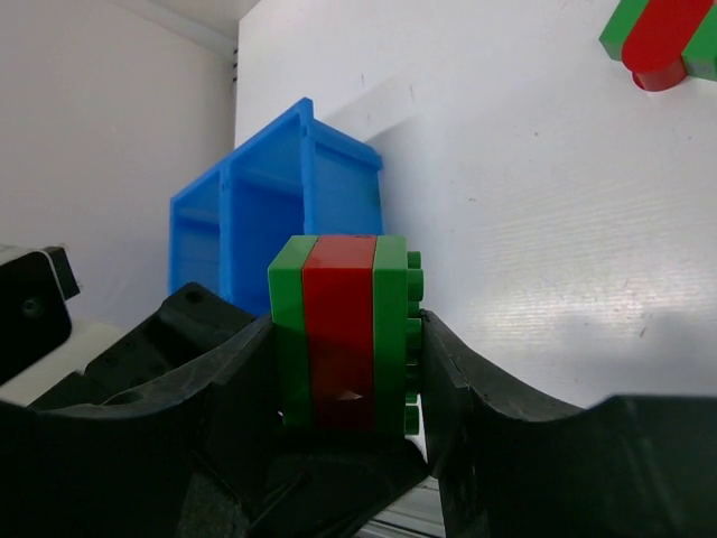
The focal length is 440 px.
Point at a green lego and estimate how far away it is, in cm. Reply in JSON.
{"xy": [700, 50], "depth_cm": 27.2}
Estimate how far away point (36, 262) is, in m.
0.17
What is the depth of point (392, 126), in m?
0.49
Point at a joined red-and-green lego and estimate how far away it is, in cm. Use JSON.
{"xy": [347, 291], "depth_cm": 12.1}
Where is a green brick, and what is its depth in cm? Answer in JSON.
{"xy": [285, 269], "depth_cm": 12.0}
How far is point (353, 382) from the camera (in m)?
0.13
